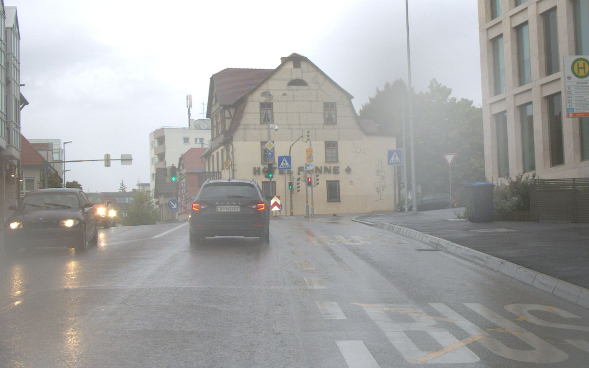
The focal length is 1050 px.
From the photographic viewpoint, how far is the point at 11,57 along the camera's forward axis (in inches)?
1666

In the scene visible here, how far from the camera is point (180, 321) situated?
35.0 ft

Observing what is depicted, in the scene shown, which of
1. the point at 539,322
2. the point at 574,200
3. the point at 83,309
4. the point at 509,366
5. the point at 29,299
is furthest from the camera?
the point at 574,200

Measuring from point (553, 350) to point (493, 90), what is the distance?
1766 inches

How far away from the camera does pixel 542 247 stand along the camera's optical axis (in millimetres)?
18766

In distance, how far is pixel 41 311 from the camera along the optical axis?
11.8m

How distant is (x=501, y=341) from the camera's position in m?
9.73

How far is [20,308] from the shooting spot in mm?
12099

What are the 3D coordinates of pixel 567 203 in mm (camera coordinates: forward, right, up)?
(29426, 7701, -653)

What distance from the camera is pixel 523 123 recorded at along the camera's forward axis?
49.8 metres

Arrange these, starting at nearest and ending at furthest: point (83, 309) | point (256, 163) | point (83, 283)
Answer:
point (83, 309)
point (83, 283)
point (256, 163)

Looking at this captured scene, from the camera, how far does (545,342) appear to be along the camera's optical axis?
9596 mm

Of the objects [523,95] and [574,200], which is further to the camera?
[523,95]

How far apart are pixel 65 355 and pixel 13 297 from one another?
5.02 m

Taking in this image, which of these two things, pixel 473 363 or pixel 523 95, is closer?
pixel 473 363

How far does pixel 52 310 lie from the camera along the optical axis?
1174cm

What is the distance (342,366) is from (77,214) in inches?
619

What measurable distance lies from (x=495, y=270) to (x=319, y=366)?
28.1 feet

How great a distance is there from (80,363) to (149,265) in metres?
8.72

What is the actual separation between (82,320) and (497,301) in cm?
501

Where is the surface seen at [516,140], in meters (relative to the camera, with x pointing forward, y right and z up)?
(50.26, 10.70, 1.88)

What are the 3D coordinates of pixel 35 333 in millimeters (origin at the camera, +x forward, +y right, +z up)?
(10009, -2448, -1449)
